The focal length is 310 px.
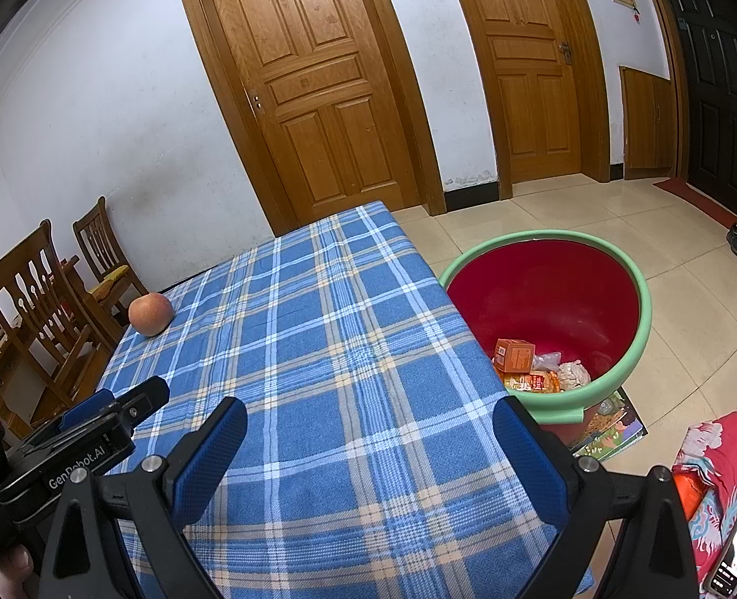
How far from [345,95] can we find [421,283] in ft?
5.297

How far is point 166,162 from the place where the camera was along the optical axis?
131.2 centimetres

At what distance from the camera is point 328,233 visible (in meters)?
0.473

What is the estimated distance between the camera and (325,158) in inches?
65.58

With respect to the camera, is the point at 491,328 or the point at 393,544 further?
the point at 491,328

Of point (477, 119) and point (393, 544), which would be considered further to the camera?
point (477, 119)

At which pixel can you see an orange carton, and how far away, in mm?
[514, 355], 419 mm

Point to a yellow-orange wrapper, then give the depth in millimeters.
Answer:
(530, 381), 416 millimeters

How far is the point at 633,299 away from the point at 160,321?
0.619 meters

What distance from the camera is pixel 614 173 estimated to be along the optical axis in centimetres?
156.2

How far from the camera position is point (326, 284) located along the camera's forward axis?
0.363 meters

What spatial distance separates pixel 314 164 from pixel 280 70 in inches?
24.74

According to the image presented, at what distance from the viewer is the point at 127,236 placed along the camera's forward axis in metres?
1.494

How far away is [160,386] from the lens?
15.1 centimetres

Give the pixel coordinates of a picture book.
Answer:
(608, 425)

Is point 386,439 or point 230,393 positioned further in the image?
point 230,393

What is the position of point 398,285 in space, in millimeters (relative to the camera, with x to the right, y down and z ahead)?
(31, -14, 317)

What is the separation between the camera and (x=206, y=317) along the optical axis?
0.391m

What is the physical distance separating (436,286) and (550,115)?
6.848 ft

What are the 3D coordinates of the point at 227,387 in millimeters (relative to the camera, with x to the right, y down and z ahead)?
(-140, 86, 273)
